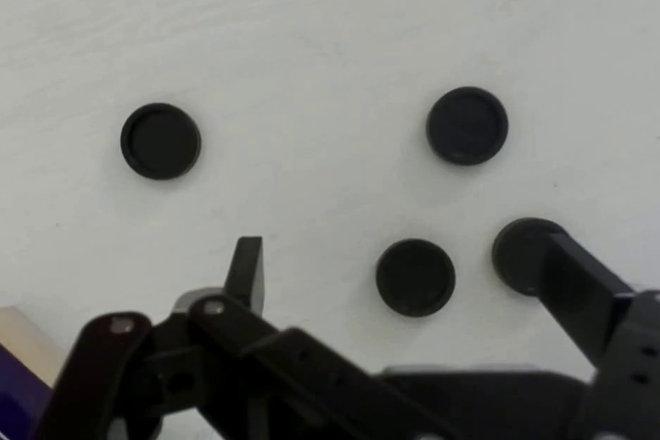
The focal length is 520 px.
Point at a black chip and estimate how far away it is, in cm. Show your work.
Location: (159, 136)
Edges: (121, 141), (200, 141)
Span in pixels = 200 - 121 = 79 px
True span: about 3.2 cm
Distance = focal length * true span / span in pixels = 520 * 3.2 / 79 = 21.1 cm
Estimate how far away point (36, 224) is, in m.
0.22
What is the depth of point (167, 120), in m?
0.21
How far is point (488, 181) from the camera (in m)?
0.21
